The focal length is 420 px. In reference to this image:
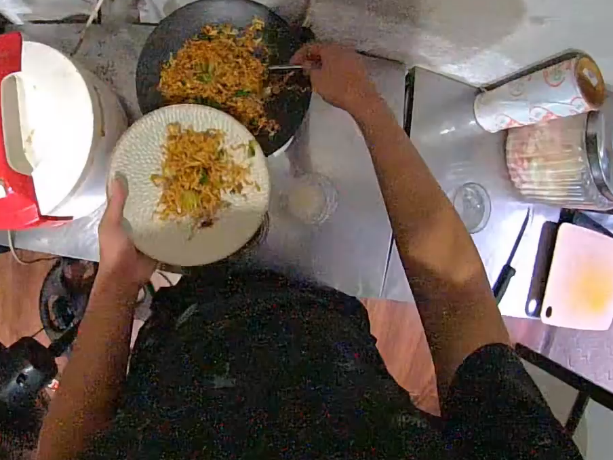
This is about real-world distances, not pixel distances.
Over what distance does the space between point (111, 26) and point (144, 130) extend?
0.312 metres

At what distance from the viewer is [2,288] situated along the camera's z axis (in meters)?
1.277

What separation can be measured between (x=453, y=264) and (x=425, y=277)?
34mm

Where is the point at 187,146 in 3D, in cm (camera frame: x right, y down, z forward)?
(-15.1, -10.9, 51.5)

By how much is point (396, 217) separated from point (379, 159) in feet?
0.222

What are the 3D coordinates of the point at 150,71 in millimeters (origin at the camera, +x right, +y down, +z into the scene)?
(-226, -243, 568)

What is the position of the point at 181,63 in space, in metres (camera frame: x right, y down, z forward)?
(-0.175, -0.249, 0.565)

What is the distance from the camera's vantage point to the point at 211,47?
564 mm

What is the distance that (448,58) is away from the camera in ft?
2.270

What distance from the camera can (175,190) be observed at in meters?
0.503

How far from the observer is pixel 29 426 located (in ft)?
2.016

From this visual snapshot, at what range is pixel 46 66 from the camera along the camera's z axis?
0.421 meters

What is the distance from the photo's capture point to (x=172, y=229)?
1.692 feet

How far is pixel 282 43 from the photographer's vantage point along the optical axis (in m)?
0.606

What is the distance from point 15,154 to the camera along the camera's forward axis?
41.0cm
